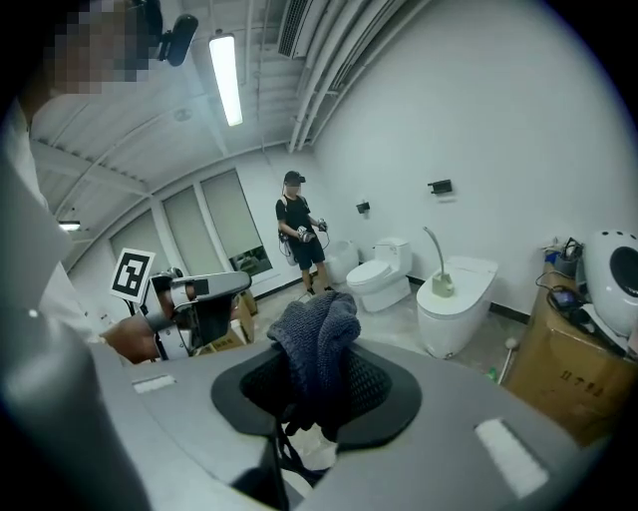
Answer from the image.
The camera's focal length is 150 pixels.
Checking the cloth near (317, 344) against the point at (457, 235), the one with less depth is the cloth near (317, 344).
Going straight from the point at (297, 357) to the point at (264, 148) covers 137 inches.
From the viewpoint of this photo, the point at (276, 145) is 100 inches away.
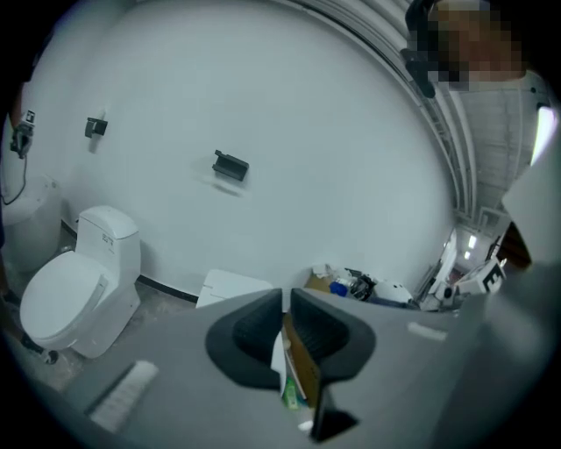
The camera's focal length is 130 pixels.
Checking the point at (321, 175) against the point at (257, 132), the one with less depth is the point at (257, 132).
Going straight from the point at (334, 123) to the plain white wall near (264, 105) covers 17 inches.
From the viewpoint of this photo, the plain white wall near (264, 105) is 23 inches away.
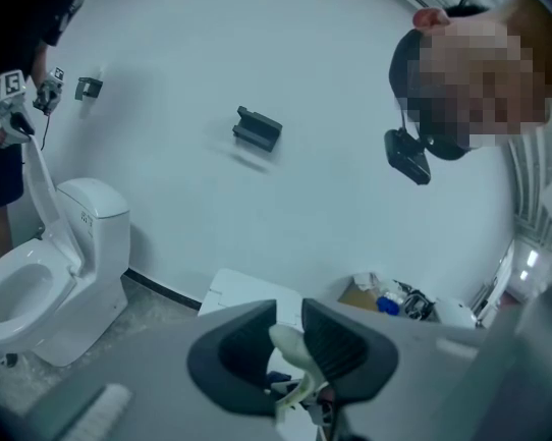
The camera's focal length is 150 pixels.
Checking the point at (319, 159) against the point at (405, 233), the one with less depth is the point at (319, 159).
Going straight from the point at (163, 157) to the point at (348, 253) covers 41 inches.
From the viewpoint of this photo, the point at (307, 140) is 23 inches away.
